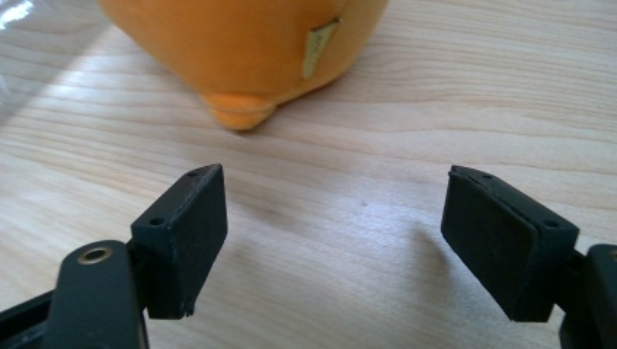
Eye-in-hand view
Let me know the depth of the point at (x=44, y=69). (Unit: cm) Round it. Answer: 16cm
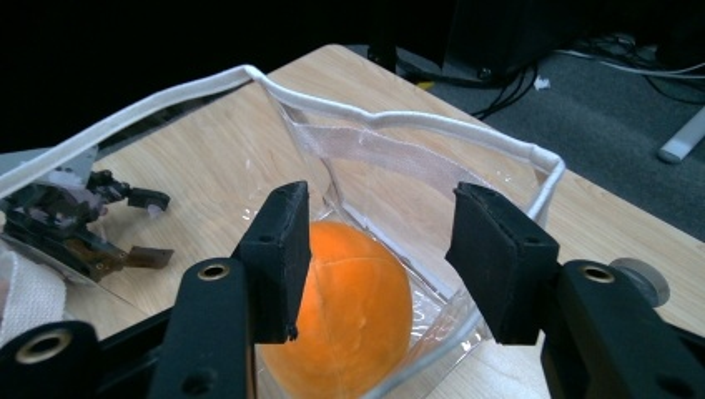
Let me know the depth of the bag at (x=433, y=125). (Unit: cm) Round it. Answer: 19cm
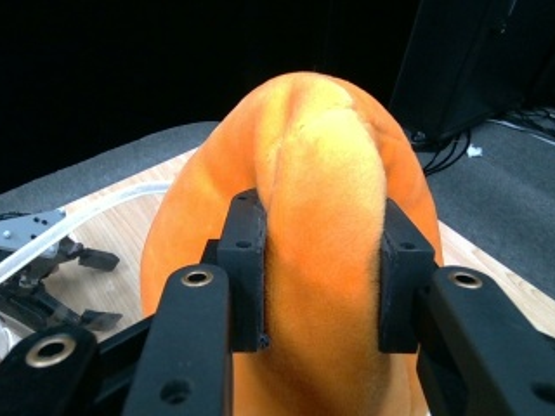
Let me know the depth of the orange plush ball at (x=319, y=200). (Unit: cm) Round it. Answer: 8cm
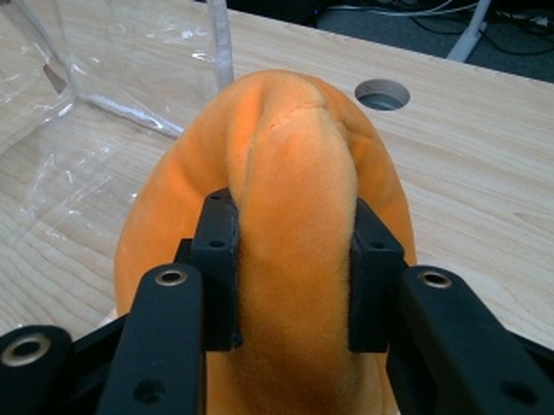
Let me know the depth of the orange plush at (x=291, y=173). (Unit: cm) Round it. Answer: 8cm
